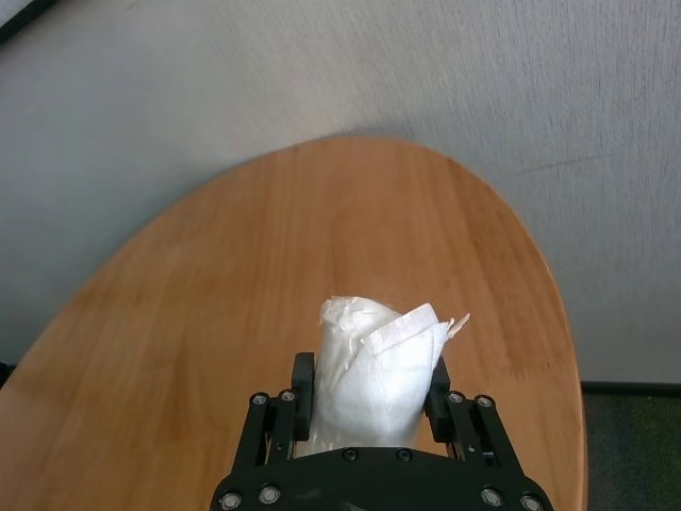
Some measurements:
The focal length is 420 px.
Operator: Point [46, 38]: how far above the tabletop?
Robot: 0.221 meters
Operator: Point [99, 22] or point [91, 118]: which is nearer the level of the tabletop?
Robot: Point [91, 118]
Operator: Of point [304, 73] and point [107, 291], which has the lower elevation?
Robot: Point [107, 291]
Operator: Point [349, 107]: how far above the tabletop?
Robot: 0.023 meters
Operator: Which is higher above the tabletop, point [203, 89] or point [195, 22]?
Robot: Point [195, 22]
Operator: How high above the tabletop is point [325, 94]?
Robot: 0.046 meters
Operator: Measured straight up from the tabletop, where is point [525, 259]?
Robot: 0.000 meters
